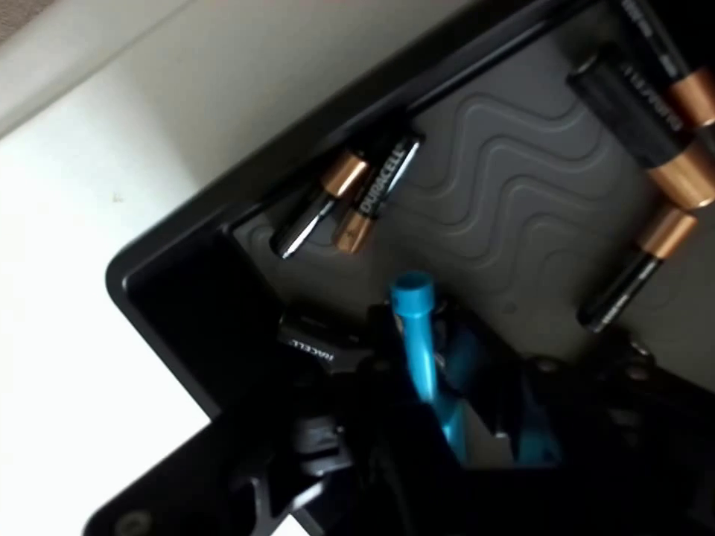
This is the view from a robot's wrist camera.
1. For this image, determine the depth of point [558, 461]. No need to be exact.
9 centimetres.
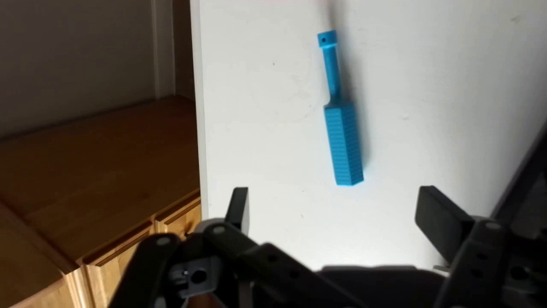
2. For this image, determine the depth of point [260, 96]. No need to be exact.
28 centimetres.
